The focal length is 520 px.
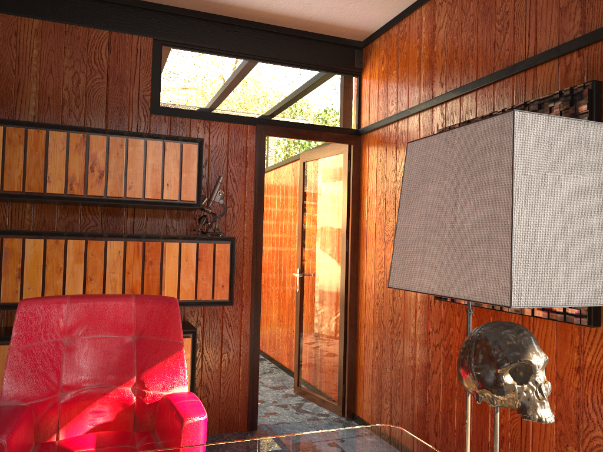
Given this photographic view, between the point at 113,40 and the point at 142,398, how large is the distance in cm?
210

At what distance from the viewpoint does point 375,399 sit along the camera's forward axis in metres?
3.27

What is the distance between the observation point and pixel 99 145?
8.81 feet

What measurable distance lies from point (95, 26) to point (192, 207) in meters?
1.19

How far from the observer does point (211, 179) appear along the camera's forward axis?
3213mm

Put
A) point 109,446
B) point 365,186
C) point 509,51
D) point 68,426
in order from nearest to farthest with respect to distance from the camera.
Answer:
point 109,446 → point 68,426 → point 509,51 → point 365,186

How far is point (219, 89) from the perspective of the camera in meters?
3.27

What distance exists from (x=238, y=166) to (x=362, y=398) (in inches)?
67.4

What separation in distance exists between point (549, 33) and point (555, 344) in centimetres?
123

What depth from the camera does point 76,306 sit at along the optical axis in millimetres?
1944

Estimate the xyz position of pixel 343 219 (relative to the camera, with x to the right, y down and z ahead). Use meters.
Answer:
(0.29, -0.05, 3.65)

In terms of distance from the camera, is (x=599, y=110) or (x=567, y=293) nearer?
(x=567, y=293)

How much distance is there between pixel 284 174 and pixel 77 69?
2412 millimetres

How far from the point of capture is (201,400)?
3.16m

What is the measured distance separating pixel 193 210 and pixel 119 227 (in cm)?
43

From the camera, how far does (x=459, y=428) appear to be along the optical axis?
8.27 feet

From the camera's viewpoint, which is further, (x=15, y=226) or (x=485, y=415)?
(x=15, y=226)

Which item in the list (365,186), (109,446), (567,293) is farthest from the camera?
(365,186)

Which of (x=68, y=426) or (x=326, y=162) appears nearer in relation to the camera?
(x=68, y=426)

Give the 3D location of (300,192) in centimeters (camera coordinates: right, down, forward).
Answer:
(-1, -27, 416)

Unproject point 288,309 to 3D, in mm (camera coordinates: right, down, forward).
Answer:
(-116, 771, 4796)

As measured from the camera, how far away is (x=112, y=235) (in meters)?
2.72

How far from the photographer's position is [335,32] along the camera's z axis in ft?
11.3
